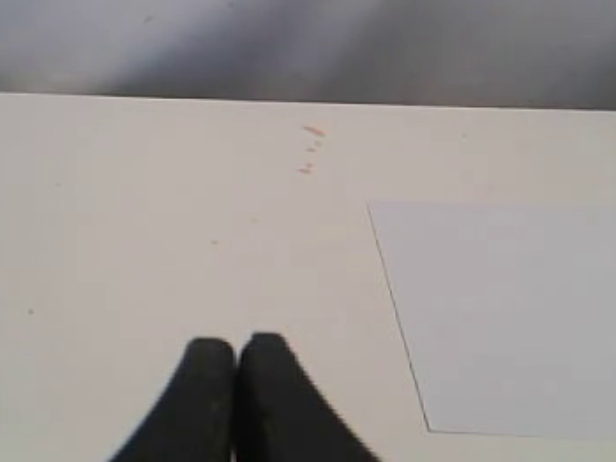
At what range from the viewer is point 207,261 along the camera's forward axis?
49.1 centimetres

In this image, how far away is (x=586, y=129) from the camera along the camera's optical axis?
2.228ft

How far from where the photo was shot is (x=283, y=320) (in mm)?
452

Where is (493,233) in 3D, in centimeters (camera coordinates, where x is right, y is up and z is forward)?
(11.1, -0.1, 54.0)

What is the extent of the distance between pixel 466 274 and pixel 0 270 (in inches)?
10.23

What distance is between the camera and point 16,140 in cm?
59.6

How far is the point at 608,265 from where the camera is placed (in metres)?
0.519

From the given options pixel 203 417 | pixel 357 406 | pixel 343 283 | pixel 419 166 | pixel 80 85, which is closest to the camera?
pixel 203 417

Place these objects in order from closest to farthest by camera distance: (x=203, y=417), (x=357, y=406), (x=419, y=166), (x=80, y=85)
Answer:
(x=203, y=417) < (x=357, y=406) < (x=419, y=166) < (x=80, y=85)

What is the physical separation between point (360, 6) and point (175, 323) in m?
0.451

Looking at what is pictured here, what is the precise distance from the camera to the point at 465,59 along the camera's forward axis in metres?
0.839

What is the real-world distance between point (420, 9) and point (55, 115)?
1.177ft

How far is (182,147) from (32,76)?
259mm

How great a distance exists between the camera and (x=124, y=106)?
2.153ft

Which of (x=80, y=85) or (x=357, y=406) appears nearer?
(x=357, y=406)

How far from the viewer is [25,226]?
0.506 metres

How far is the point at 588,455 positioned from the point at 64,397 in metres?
0.231

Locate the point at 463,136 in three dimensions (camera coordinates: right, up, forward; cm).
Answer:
(11.4, 7.0, 65.2)

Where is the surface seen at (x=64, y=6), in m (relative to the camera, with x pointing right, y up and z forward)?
(-0.217, 0.201, 0.756)

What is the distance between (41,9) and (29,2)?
0.012m

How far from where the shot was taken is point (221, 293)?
1.531 feet

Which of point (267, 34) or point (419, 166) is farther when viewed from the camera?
point (267, 34)

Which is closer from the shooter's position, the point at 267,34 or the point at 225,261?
the point at 225,261
